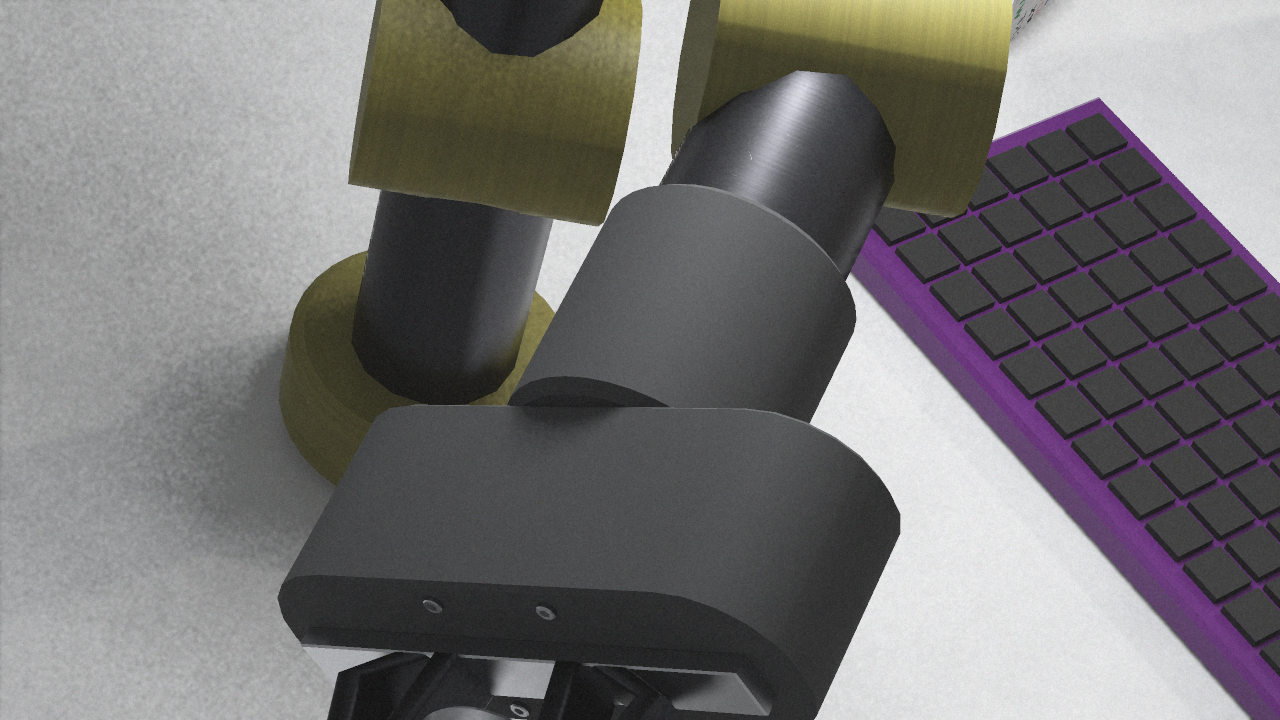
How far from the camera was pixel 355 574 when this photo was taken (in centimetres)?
86.4

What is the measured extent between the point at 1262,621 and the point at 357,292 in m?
0.31

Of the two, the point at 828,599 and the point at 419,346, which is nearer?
the point at 828,599

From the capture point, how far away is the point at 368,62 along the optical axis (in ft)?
3.51

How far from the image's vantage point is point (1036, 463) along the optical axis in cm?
120.8

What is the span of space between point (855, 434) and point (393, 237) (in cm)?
19.5

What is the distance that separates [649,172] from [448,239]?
0.659 feet

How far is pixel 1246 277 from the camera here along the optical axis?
1.27 meters

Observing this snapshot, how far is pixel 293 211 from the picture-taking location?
1.23 meters

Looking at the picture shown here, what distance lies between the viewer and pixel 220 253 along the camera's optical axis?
1206 millimetres

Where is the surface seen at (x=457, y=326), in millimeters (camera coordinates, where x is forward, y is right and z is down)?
(1108, -55, -10)

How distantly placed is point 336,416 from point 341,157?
5.75 inches

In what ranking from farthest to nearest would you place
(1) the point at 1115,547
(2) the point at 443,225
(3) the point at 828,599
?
(1) the point at 1115,547, (2) the point at 443,225, (3) the point at 828,599

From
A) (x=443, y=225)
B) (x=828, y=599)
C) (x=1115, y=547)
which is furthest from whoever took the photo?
(x=1115, y=547)

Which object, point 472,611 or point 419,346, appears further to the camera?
point 419,346

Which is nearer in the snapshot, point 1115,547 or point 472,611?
point 472,611

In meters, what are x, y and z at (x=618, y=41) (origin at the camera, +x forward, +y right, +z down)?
(1.044, -0.006, -0.091)

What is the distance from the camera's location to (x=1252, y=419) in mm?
1226

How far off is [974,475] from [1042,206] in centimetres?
11.6

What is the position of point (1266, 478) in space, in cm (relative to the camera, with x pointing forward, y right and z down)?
(121.0, 20.6, 3.9)

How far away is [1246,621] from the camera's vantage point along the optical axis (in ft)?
3.83

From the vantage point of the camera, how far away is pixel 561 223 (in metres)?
1.25

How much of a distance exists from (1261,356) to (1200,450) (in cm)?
5.2
